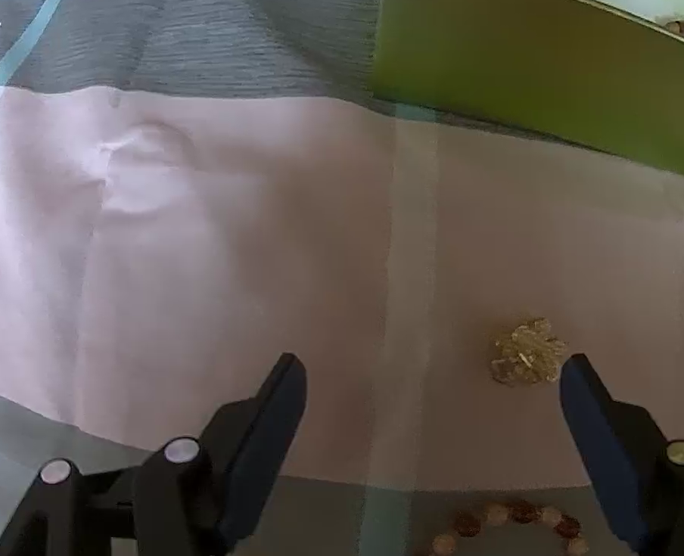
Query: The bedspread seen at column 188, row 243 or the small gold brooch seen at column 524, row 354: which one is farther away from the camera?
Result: I think the bedspread.
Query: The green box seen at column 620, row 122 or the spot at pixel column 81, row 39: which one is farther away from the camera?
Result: I think the spot at pixel column 81, row 39.
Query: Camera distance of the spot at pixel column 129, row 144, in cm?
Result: It's about 16.0 centimetres away.
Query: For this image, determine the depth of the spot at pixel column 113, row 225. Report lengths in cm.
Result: The spot at pixel column 113, row 225 sits about 15.5 centimetres away.
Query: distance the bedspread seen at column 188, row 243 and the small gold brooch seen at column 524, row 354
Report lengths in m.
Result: Straight line: 0.114 metres.
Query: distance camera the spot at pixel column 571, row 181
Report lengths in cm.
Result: 15.3 centimetres or so.
